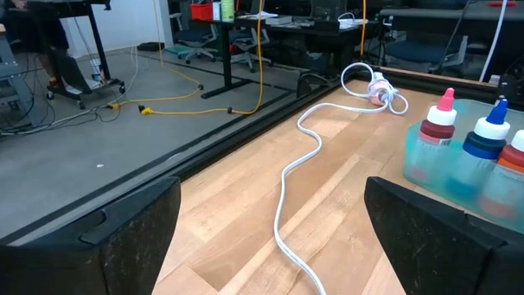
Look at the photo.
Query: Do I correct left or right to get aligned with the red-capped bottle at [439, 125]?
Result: right
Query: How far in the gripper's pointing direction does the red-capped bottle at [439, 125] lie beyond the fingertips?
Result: 21.2 centimeters
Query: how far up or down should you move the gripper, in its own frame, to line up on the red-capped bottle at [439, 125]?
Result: down: 3.4 centimeters
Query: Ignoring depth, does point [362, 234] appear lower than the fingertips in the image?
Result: yes
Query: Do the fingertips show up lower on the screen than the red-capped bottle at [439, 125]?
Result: yes
